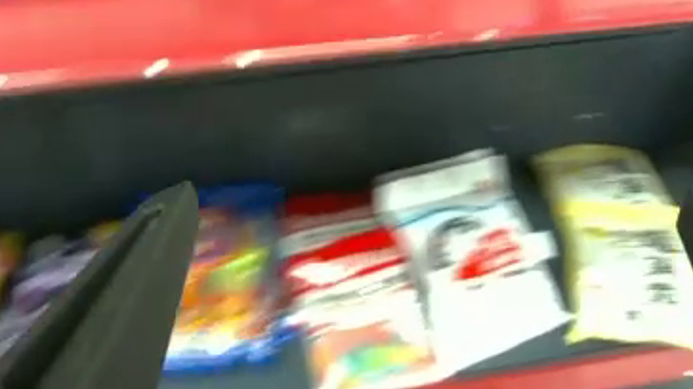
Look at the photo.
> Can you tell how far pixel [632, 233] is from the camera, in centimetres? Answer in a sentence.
From the viewpoint of this photo, pixel [632, 233] is 67.8 cm away.
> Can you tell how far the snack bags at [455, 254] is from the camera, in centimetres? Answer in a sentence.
From the viewpoint of this photo, the snack bags at [455, 254] is 64.4 cm away.
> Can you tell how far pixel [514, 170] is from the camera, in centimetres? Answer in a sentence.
From the viewpoint of this photo, pixel [514, 170] is 79.3 cm away.
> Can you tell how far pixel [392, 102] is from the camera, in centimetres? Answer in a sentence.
From the viewpoint of this photo, pixel [392, 102] is 72.7 cm away.
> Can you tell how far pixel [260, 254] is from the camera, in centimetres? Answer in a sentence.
From the viewpoint of this photo, pixel [260, 254] is 67.7 cm away.
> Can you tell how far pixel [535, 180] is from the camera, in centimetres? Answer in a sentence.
From the viewpoint of this photo, pixel [535, 180] is 77.8 cm away.
